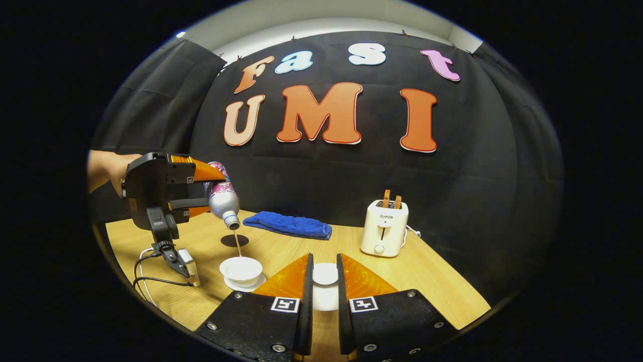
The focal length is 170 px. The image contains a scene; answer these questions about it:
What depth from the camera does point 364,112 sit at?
53.9cm

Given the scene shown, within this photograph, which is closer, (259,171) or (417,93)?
(417,93)

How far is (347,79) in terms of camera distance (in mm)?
545

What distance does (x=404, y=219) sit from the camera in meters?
0.361

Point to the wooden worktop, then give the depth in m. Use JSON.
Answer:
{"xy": [431, 281], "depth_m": 0.236}

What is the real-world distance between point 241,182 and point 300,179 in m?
0.349

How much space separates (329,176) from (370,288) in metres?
0.563

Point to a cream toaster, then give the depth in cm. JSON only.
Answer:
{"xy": [385, 228], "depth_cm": 37.8}

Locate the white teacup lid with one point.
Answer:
(325,274)

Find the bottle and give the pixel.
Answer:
[222,197]

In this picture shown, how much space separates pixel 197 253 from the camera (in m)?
0.317

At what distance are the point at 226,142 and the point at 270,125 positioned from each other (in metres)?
0.330

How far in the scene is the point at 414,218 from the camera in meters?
0.543

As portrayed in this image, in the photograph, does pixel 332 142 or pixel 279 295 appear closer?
pixel 279 295

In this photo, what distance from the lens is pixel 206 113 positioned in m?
0.854

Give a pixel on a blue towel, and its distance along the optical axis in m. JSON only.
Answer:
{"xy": [289, 224], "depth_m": 0.607}

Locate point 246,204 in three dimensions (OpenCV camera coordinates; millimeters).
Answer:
(-404, 119, 779)

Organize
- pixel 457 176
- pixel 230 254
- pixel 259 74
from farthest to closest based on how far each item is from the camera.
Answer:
pixel 259 74 → pixel 457 176 → pixel 230 254

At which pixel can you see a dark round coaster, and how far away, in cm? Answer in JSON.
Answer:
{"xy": [231, 242], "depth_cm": 43.7}

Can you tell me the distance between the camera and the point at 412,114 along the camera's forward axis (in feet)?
1.527

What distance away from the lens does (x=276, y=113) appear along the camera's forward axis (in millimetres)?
669

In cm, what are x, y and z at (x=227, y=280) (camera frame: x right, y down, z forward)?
(-17.9, 20.3, 20.8)

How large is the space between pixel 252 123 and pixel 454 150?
92.0 centimetres
